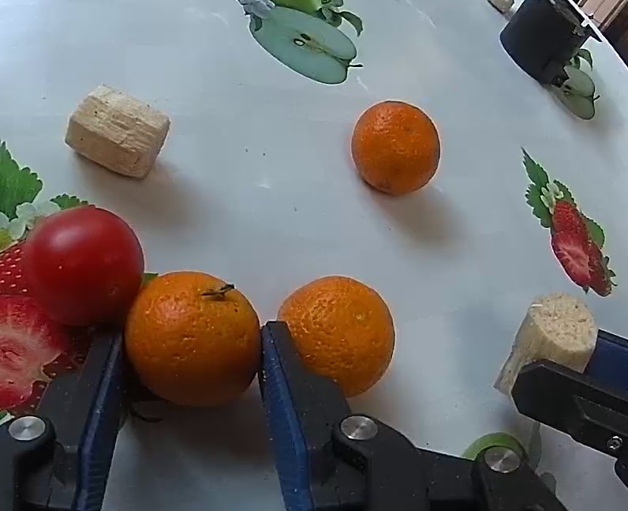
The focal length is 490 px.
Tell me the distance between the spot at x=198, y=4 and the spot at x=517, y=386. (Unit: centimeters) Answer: It comes to 20.9 cm.
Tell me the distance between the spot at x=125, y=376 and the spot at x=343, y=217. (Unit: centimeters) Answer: It comes to 10.0 cm.
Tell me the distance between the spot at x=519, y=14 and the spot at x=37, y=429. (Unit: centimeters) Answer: It comes to 39.6 cm.
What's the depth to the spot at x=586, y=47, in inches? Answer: Close to 14.5 in.
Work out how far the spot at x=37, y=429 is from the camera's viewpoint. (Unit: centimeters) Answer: Its depth is about 7.0 cm.
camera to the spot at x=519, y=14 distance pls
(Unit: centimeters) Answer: About 32.5 cm from the camera.
